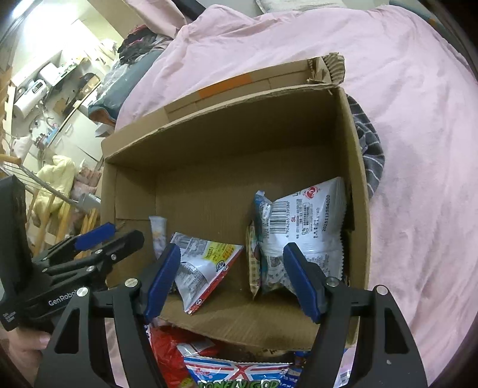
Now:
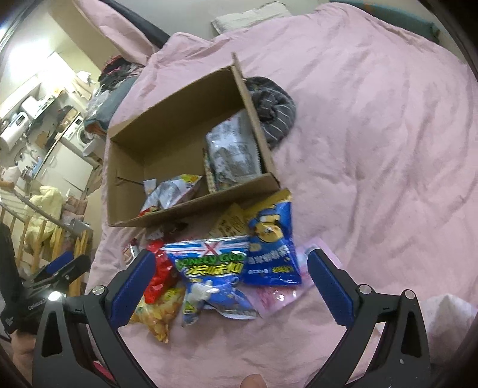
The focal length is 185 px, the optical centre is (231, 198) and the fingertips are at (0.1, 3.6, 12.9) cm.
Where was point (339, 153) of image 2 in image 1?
[420, 260]
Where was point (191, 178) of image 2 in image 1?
[223, 253]
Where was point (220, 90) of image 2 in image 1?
[299, 117]
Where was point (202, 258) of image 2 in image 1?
[229, 383]
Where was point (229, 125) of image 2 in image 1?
[310, 209]
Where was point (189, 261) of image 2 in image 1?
[213, 384]
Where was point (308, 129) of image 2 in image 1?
[399, 211]
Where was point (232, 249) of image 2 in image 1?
[266, 375]
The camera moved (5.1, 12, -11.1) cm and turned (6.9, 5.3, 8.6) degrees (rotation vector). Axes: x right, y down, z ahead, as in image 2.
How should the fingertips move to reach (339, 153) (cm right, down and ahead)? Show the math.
Same point in image 1: (420, 260)
Lens distortion: too large to triangulate
Depth ≈ 23.7 cm
Right of the camera ≈ 16.2 cm
Down from the camera ≈ -6.8 cm
Offset = (right, down, depth) - fingertips = (16.2, -6.8, 23.7) - (0.1, 3.6, 12.9) = (16.1, -10.4, 10.8) cm
Between the fingers? no
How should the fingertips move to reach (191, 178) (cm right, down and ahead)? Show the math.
Same point in image 1: (223, 253)
Lens distortion: small
With the camera's turn undone = (223, 253) rotated by (-6.9, -5.3, -8.6) degrees = (216, 281)
Parallax in y = 281 - 178 = 103 px
Pixels from centre = 281 - 198 = 83 px
Depth = (focal length * move down - pixels from centre * move ahead) / parallax = (185 * 12 - 83 * (-11.1)) / 103 = (2220 - (-921.3)) / 103 = 3141.3 / 103 = 30.5 cm
Right of the camera ≈ -6.8 cm
Down from the camera ≈ -3.5 cm
Offset = (right, down, depth) - fingertips = (-6.8, -3.5, 30.5) - (0.1, 3.6, 12.9) = (-6.9, -7.1, 17.6) cm
Between the fingers? no
